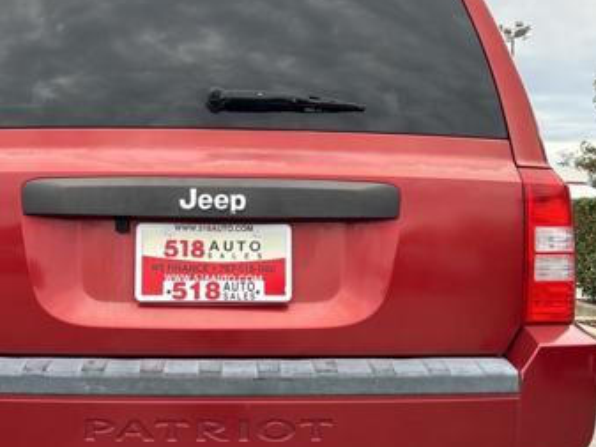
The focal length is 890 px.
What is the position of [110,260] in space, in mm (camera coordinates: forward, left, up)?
(2241, 478, -95)

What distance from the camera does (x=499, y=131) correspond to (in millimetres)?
2494

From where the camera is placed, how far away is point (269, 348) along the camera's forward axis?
2.24m

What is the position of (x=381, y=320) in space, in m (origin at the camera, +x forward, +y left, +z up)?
(2.28, -0.21, -0.25)

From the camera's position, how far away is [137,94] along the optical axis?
94.0 inches

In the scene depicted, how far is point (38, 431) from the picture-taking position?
6.96ft

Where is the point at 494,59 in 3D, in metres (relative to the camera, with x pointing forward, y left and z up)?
(2.57, -0.56, 0.47)

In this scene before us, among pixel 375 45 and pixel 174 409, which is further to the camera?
pixel 375 45

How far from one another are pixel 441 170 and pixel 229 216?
578 millimetres

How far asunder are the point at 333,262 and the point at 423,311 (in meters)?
0.26

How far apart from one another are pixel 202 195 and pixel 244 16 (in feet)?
1.94

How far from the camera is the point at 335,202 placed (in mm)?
2283

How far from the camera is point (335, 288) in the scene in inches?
90.5

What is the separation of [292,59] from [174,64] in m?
0.33

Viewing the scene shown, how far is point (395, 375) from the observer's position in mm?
2206

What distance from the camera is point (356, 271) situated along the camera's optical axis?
2305 millimetres

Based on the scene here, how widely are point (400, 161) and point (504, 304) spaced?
1.51 feet

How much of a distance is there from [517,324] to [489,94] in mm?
657

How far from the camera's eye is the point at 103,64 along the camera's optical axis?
7.90 ft
